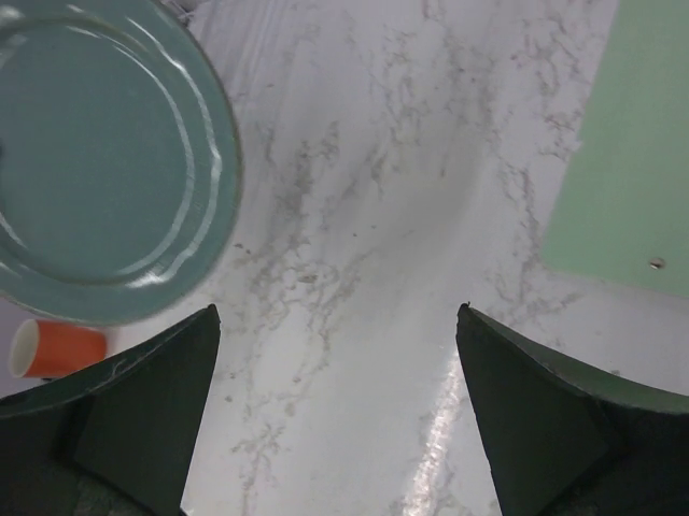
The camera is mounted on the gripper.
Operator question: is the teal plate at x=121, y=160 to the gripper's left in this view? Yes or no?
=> yes
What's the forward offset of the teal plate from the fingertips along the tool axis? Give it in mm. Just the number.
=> 141
